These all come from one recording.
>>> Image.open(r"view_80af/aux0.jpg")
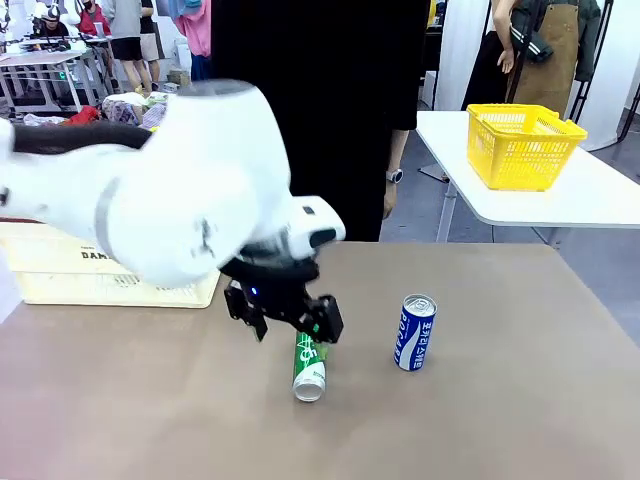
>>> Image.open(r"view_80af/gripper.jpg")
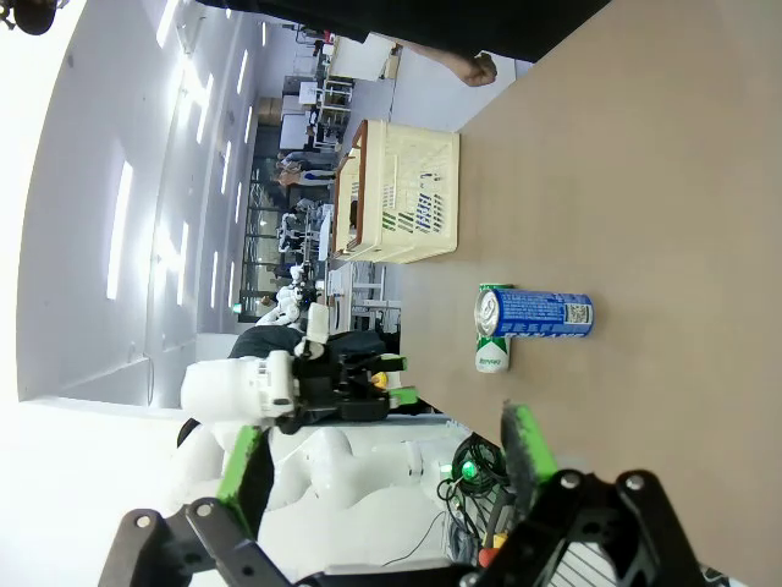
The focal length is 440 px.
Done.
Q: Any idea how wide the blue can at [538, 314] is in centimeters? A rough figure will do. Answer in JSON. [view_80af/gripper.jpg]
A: {"result_cm": 5}
